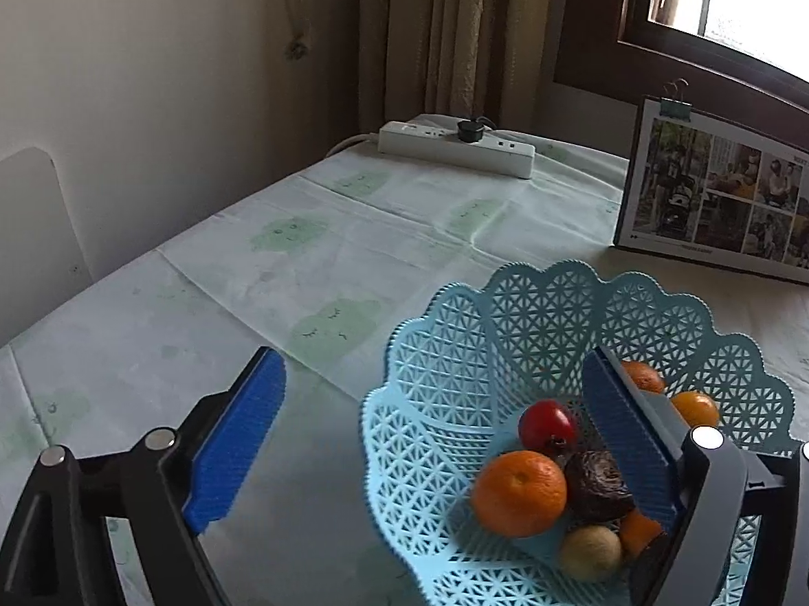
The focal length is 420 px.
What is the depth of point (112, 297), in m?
0.244
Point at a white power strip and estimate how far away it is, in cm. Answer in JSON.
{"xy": [493, 153], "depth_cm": 47.4}
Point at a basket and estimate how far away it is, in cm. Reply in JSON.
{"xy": [478, 358], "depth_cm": 21.5}
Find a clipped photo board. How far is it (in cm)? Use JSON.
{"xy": [718, 194], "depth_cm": 33.9}
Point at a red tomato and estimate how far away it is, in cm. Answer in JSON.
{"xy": [546, 429], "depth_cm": 17.7}
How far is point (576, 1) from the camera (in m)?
0.700
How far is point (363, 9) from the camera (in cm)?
70.8
